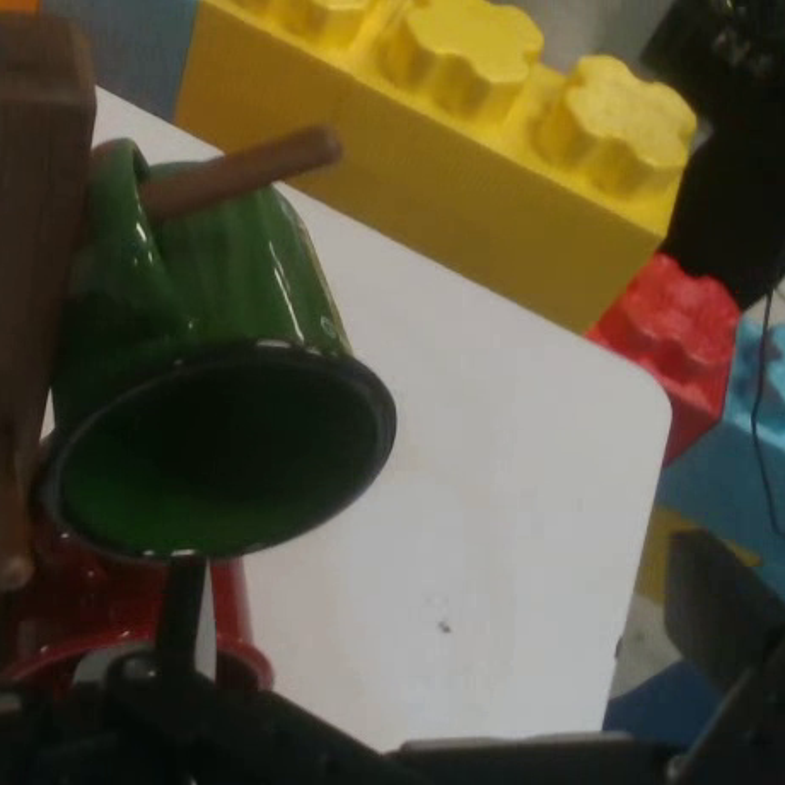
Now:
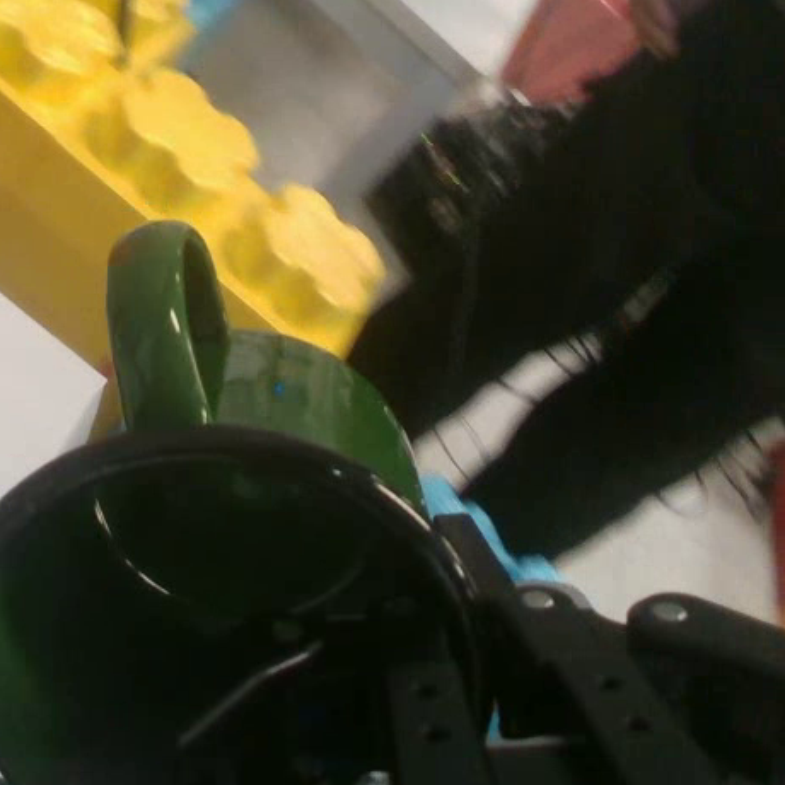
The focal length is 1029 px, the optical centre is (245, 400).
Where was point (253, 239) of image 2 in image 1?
[558, 121]
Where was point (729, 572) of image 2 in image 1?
out of view
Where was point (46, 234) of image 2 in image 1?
[356, 167]
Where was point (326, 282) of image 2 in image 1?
[643, 145]
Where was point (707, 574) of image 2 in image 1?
out of view
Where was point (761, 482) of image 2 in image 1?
out of view
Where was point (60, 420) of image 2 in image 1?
[441, 325]
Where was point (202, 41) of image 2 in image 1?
out of view
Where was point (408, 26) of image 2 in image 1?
out of view
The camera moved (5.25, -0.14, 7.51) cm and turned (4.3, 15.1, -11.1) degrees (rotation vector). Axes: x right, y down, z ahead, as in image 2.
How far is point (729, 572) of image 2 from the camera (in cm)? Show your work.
Match in image 1: out of view, so can't triangulate
Depth ≈ 213.9 cm
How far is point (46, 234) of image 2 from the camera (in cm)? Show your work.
Match in image 1: (356, 167)
Lens distortion: small
Without the rotation = (356, 167) rotated by (-4.3, -15.1, 11.1) degrees = (120, 246)
Parallax in x = 120 - 46 = 74 px
Pixels from centre = 120 - 245 = -125 px
Depth = (focal length · move right - pixels from centre · move ahead) / parallax = (1029 · 5.25 - (-125) · 7.51) / 74 = (5402.25 - (-938.75)) / 74 = 6341 / 74 = 85.7 cm
